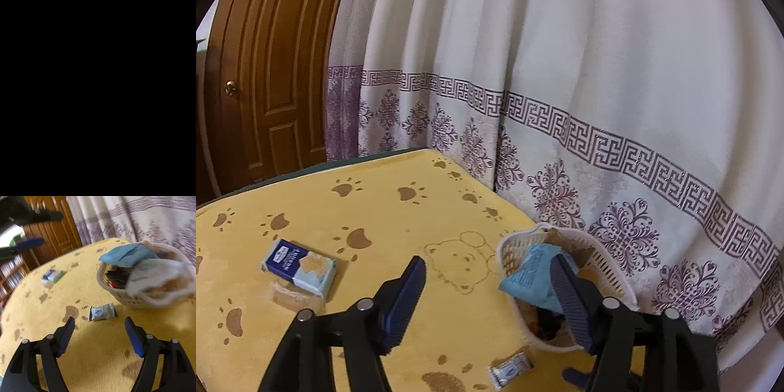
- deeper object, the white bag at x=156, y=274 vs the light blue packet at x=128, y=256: the light blue packet
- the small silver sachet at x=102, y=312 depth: 15.9 cm
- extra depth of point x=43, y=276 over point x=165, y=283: 28.1 cm
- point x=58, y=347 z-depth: 6.7 cm
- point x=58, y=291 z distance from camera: 26.9 cm
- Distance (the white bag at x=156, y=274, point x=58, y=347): 12.9 cm
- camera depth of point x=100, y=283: 12.5 cm
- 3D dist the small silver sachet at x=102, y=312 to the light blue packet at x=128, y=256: 10.2 cm
